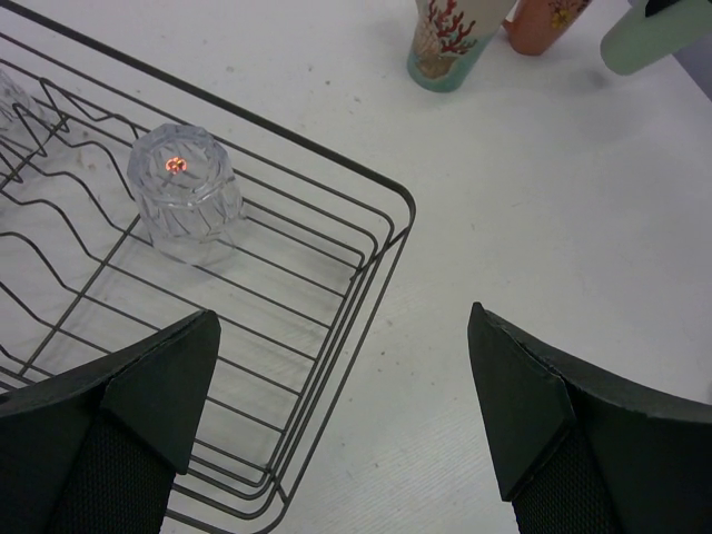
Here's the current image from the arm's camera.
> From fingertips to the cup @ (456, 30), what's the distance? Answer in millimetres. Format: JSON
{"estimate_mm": 406}
